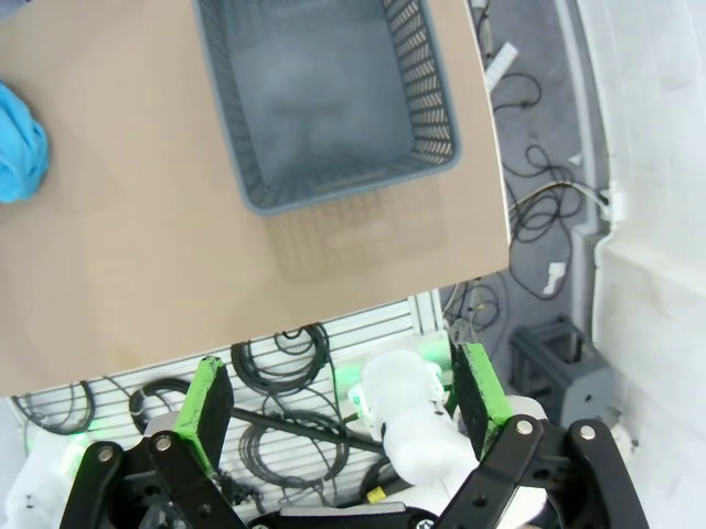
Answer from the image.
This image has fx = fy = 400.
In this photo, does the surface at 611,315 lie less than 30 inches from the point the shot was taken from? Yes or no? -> no
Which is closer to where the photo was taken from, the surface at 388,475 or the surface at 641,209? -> The surface at 388,475, it seems.
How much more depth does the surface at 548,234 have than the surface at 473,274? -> Estimated 39.7 inches.
